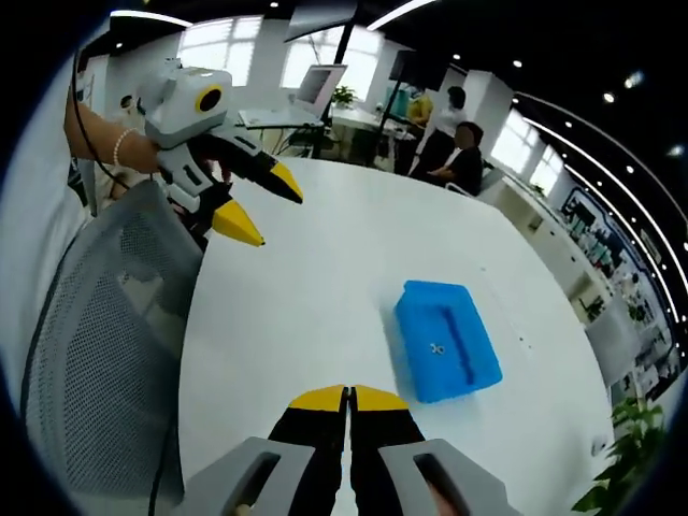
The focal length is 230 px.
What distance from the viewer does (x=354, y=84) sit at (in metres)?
3.008

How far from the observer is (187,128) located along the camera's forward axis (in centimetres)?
12.7

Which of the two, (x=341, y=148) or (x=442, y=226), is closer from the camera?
(x=442, y=226)

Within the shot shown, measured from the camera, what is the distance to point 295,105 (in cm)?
75.2

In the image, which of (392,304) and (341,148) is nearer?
(392,304)

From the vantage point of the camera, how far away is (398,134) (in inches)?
74.86

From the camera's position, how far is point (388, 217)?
530 mm

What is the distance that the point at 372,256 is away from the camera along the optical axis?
1.354 feet

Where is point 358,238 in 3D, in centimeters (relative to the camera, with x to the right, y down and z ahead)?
(2.3, -7.4, 44.0)

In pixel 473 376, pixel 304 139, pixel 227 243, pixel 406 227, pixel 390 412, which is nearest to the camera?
pixel 390 412

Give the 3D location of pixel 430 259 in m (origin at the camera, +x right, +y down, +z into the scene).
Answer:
(0.177, -0.034, 0.457)

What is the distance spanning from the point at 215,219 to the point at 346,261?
25.3cm

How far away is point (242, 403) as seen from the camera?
19.6cm

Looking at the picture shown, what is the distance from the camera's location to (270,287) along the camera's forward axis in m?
0.308

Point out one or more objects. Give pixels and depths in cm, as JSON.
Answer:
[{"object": "blue container", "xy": [445, 342], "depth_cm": 31.7}]

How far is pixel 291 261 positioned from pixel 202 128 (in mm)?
240

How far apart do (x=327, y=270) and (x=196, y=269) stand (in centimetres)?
21.7

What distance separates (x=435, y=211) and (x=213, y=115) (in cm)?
64.5
